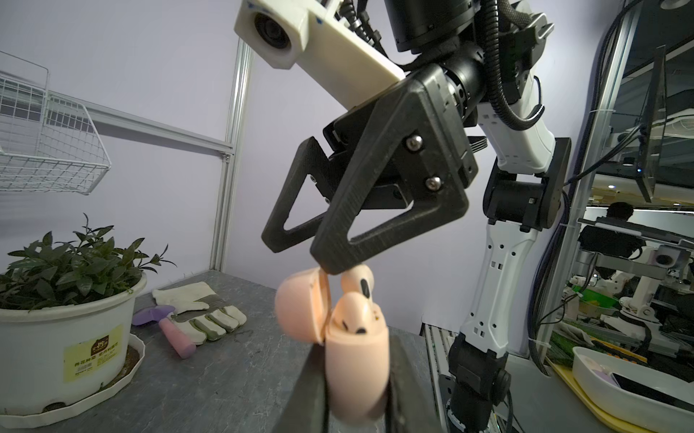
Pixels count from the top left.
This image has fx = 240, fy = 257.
Relative to the pale pink charging case at (356, 367), the surface at (487, 119) is further back by twenty centimetres.
The distance of the round lid at (300, 307) from the surface at (487, 119) is about twenty-nine centimetres.
Between the round lid at (300, 307) and the surface at (80, 320), the nearer to the camera turns out to be the round lid at (300, 307).
In camera coordinates, the surface at (262, 144) has a depth of eighty-three centimetres.
Between the surface at (206, 57) and the surface at (374, 70), the nearer to the camera turns out to be the surface at (374, 70).
The depth of the surface at (418, 282) is seventy-five centimetres.
